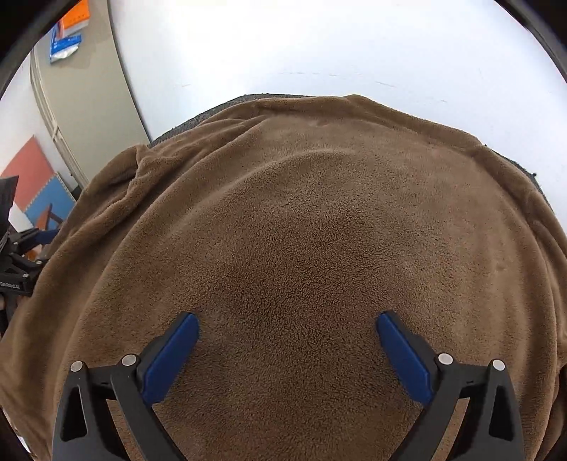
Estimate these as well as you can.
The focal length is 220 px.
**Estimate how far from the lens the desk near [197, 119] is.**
391 millimeters

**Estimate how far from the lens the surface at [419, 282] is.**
121 millimeters

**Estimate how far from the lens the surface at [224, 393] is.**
91 millimeters

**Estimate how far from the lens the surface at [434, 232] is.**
144 millimeters

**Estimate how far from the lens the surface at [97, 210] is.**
199 millimeters

